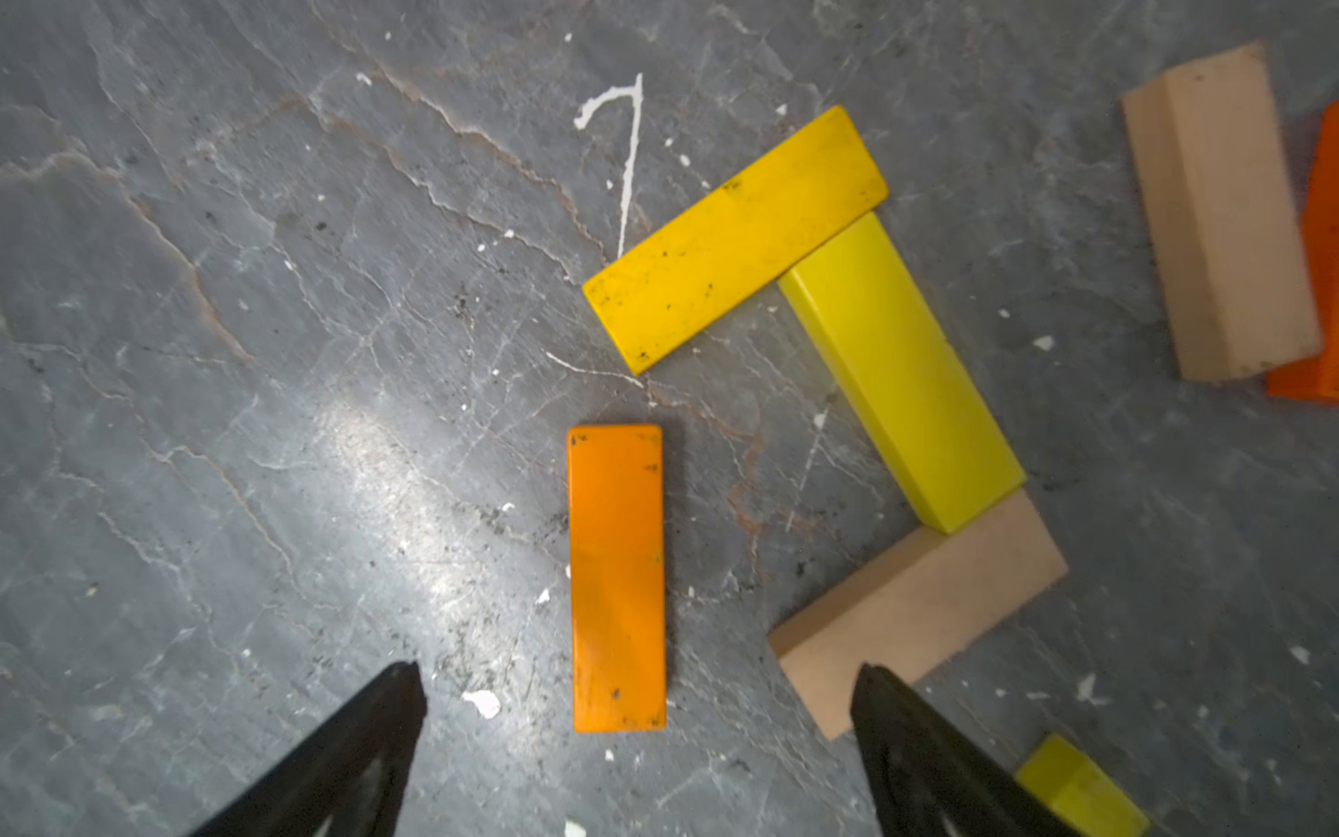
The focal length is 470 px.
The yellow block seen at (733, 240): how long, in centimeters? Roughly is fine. 9 cm
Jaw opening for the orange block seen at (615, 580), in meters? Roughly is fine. 0.03 m
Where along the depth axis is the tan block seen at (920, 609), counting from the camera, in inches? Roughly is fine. 6 in
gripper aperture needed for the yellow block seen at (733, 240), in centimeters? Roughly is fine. 3 cm
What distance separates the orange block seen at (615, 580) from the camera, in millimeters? 139 mm
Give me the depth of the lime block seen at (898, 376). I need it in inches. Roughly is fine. 5 in
